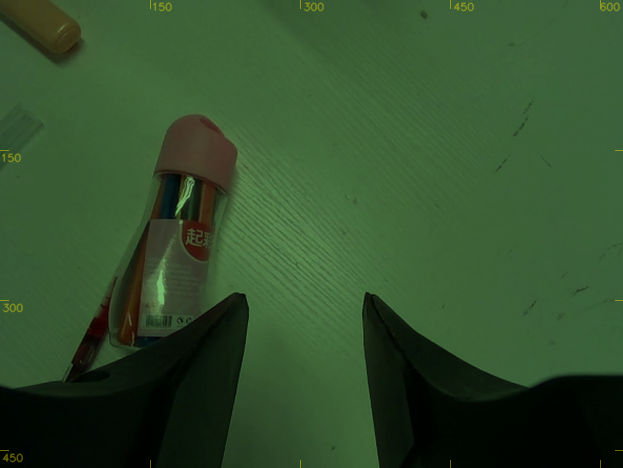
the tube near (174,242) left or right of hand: Left
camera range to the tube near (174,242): 21.0 cm
